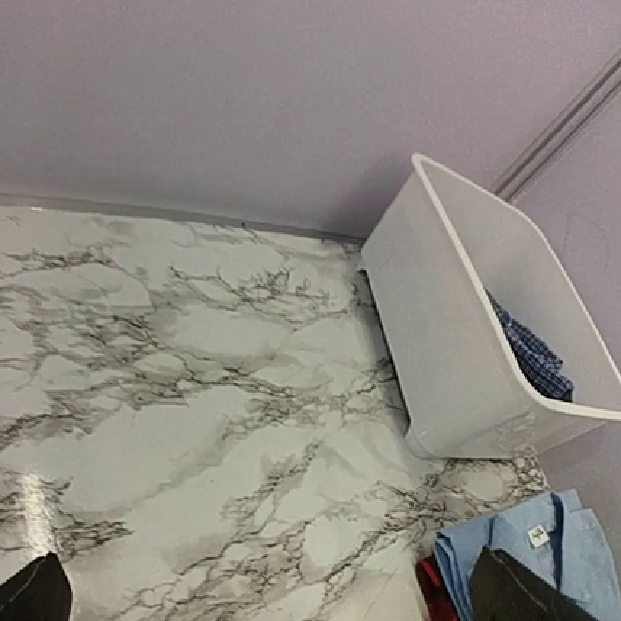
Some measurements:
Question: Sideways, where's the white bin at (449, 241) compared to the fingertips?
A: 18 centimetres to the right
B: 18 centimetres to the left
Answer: A

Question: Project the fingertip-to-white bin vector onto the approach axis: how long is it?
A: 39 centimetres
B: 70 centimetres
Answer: A

